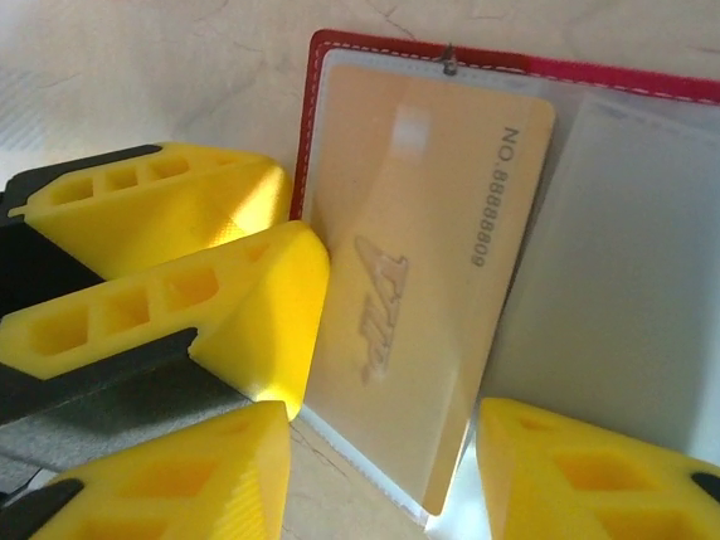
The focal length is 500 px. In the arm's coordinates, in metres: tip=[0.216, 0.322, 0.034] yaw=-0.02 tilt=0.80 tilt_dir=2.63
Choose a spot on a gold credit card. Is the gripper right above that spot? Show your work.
Gold credit card: at (417, 249)
Going straight down, the gripper lands at: (426, 401)
Error right in the picture ≈ -0.003 m
Error up in the picture ≈ 0.031 m
Picture right, in the arm's axes = (cos(yaw), sin(yaw)) = (cos(-0.02), sin(-0.02)) = (1.000, -0.020)
Picture up, in the arm's axes = (-sin(yaw), cos(yaw)) = (0.020, 1.000)
Move = error right × picture right + error up × picture up = -0.003 × (1.000, -0.020) + 0.031 × (0.020, 1.000) = (-0.002, 0.031) m
Goal = tip + move = (0.216, 0.322) + (-0.002, 0.031) = (0.214, 0.353) m
Length of the move = √((-0.002)² + 0.031²) = 0.031 m
Lined up (within 0.02 m)? 0.031 ≥ 0.02, so no
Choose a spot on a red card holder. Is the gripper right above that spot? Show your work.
Red card holder: at (311, 88)
Going straight down, the gripper lands at: (426, 401)
Error right in the picture ≈ -0.041 m
Error up in the picture ≈ 0.069 m
Picture right, in the arm's axes = (cos(yaw), sin(yaw)) = (cos(-0.02), sin(-0.02)) = (1.000, -0.020)
Picture up, in the arm's axes = (-sin(yaw), cos(yaw)) = (0.020, 1.000)
Move = error right × picture right + error up × picture up = -0.041 × (1.000, -0.020) + 0.069 × (0.020, 1.000) = (-0.040, 0.070) m
Goal = tip + move = (0.216, 0.322) + (-0.040, 0.070) = (0.176, 0.392) m
Length of the move = √((-0.040)² + 0.070²) = 0.081 m
Lined up (within 0.02 m)? 0.081 ≥ 0.02, so no
